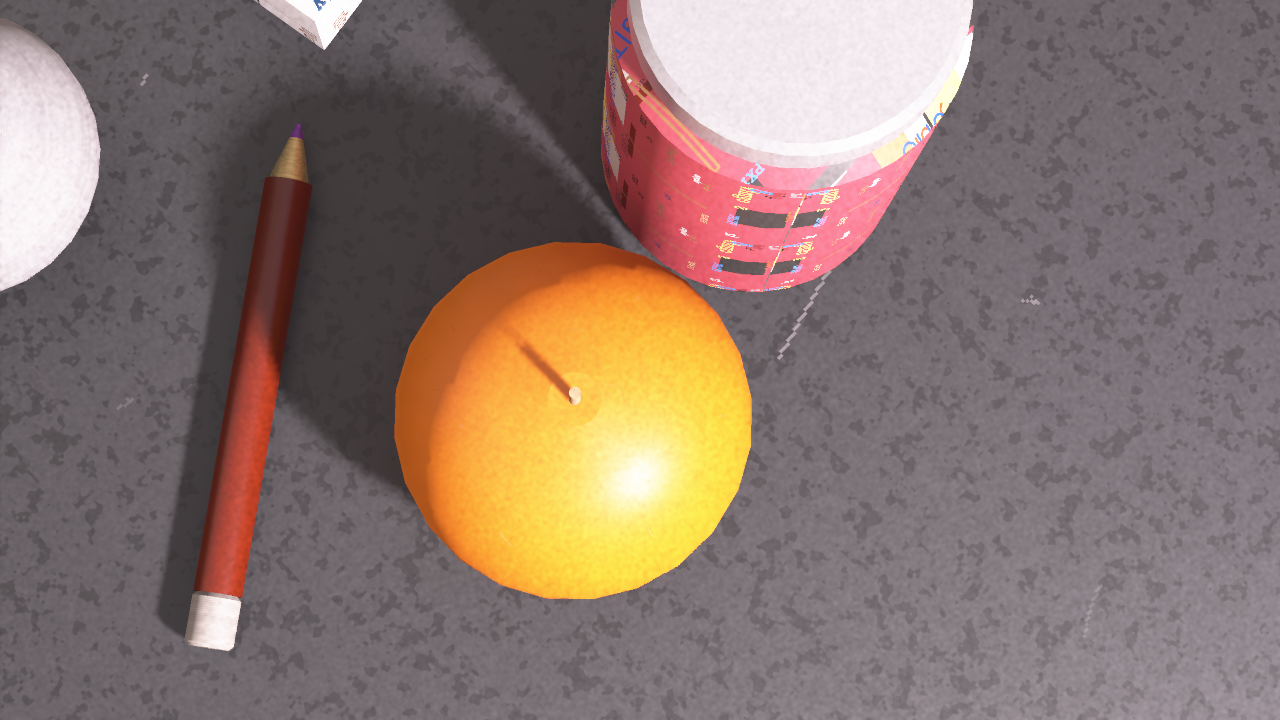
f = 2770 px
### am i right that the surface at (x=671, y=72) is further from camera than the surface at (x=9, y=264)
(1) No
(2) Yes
1

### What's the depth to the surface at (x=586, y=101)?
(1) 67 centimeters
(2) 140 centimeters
1

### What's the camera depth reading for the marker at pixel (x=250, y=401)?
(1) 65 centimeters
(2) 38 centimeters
1

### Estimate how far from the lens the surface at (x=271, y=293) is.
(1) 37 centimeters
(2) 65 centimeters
2

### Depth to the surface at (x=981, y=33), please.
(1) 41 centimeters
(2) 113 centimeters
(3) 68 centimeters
3

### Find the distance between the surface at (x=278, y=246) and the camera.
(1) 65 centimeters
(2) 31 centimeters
1

